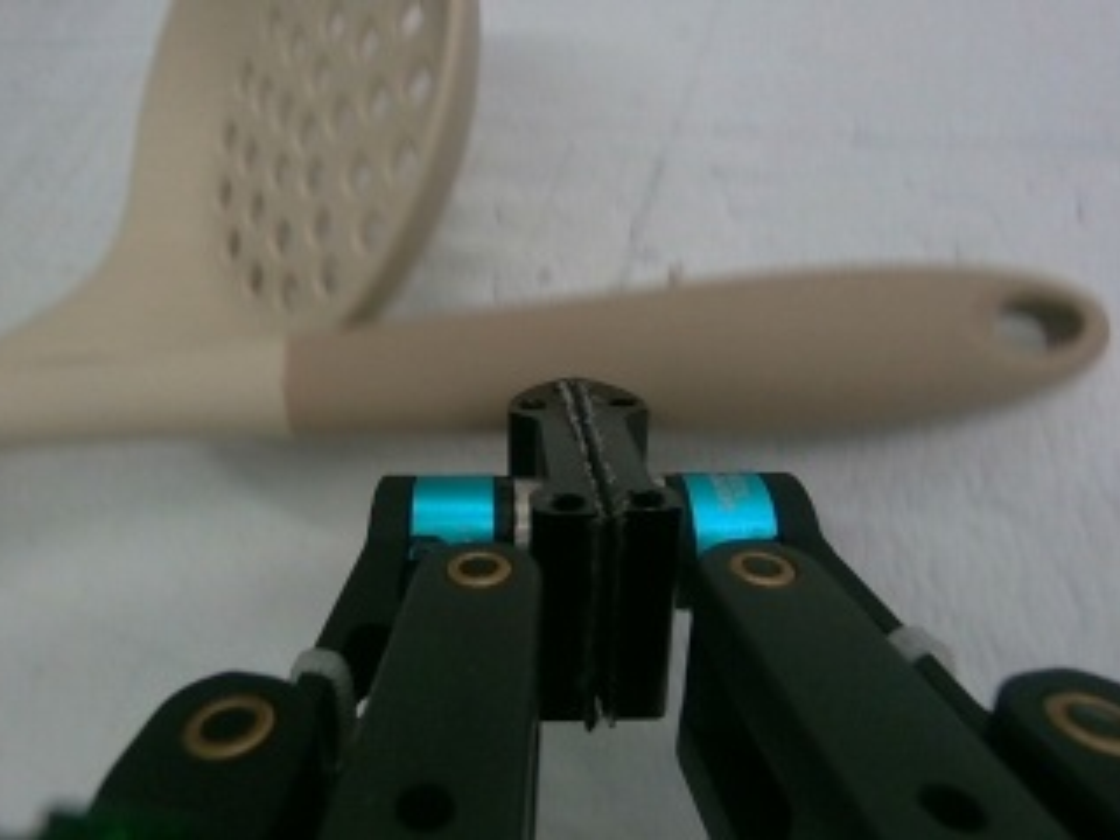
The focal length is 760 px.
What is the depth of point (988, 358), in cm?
11.1
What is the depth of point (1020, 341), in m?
0.12
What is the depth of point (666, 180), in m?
0.15
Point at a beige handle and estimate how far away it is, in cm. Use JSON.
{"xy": [834, 348], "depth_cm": 11.2}
